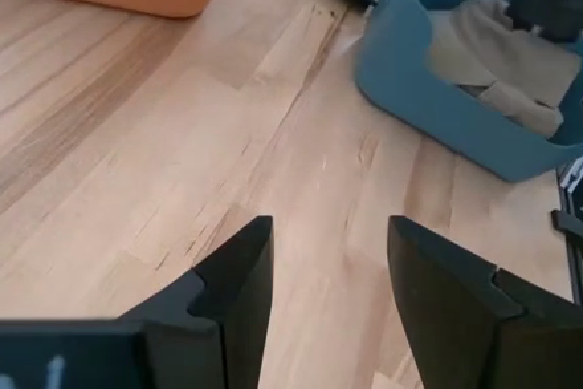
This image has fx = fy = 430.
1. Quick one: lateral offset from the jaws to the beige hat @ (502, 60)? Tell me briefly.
Just about 18.8 cm to the right.
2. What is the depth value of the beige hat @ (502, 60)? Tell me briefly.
Somewhere near 40.7 cm.
